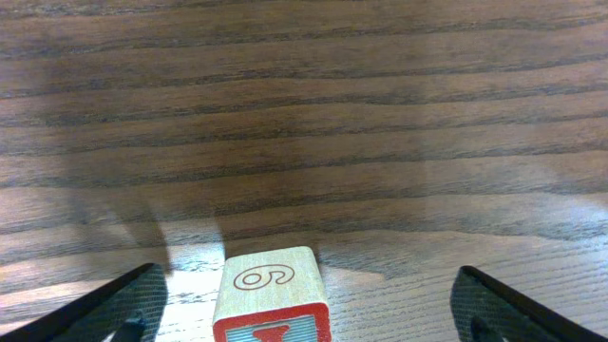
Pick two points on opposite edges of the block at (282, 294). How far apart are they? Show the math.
Actual size: about 2.9 cm
Edges: (218, 294), (324, 294)
Apparent size = 324 - 218 = 106 px
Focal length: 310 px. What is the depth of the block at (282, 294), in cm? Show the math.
Distance = focal length * actual size / apparent size = 310 * 2.9 / 106 = 8.5 cm
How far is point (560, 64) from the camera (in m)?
0.104
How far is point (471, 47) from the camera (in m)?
0.099
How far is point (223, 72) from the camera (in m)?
0.091
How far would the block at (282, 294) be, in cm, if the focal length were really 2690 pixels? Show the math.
Distance = focal length * actual size / apparent size = 2690 * 2.9 / 106 = 73.6 cm
